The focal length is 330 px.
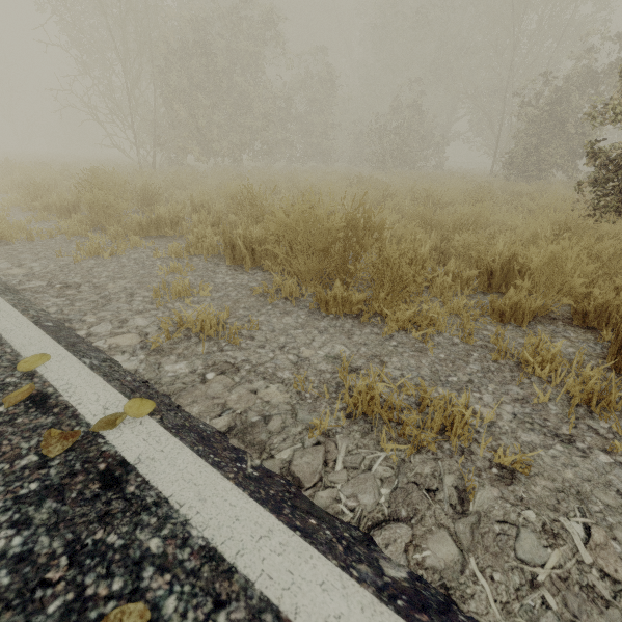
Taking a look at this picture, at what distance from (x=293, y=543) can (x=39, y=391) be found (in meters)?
1.23

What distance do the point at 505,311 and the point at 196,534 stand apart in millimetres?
2435

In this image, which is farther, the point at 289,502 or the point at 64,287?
the point at 64,287

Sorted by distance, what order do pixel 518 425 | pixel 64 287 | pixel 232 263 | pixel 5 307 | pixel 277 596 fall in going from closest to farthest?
1. pixel 277 596
2. pixel 518 425
3. pixel 5 307
4. pixel 64 287
5. pixel 232 263

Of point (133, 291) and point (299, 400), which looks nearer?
point (299, 400)

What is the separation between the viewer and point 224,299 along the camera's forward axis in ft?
8.98

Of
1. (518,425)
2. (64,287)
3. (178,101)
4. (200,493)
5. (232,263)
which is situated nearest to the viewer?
(200,493)

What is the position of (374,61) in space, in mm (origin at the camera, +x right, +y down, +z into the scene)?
(4876, -19286, 25342)

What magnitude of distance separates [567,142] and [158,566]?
54.8 ft

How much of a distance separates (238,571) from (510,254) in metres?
3.19

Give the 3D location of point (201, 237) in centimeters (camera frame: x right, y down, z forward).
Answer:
(-132, -89, 396)

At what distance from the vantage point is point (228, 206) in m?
5.30

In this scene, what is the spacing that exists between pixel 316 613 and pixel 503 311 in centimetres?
234

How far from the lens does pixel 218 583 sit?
32.1 inches

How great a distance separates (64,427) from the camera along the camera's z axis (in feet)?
4.02

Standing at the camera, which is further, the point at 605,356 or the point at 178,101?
the point at 178,101

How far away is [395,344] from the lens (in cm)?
219

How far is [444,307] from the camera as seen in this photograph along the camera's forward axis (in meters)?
2.63

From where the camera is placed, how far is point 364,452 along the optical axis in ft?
4.50

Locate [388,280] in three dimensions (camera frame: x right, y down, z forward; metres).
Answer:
(0.57, -0.22, 2.46)

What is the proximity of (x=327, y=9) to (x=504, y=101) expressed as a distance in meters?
21.4

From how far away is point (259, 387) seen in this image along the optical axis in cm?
172

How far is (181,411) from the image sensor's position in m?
1.47
